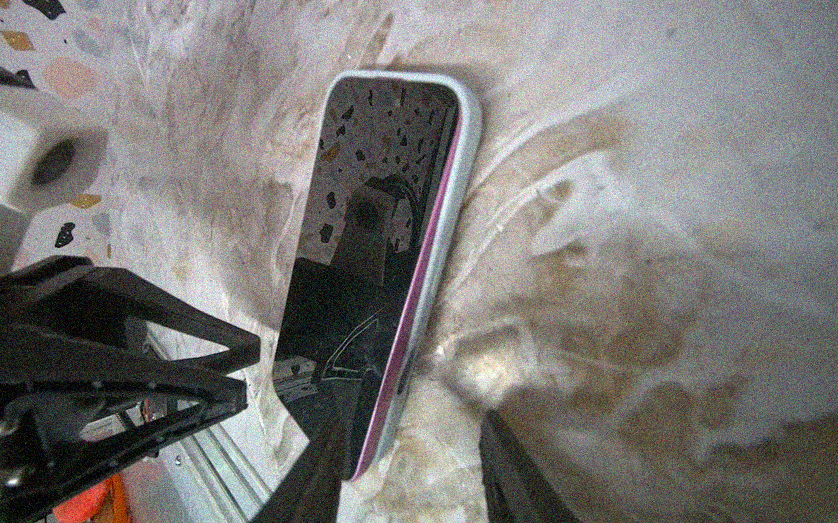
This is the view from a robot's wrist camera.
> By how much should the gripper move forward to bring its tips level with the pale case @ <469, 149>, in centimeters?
approx. 3.7 cm
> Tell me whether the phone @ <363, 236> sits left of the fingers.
yes
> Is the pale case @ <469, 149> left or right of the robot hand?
right
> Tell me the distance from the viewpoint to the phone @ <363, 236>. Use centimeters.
approx. 11.7 cm
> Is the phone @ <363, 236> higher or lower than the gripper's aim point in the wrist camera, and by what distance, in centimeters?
up 4.3 cm
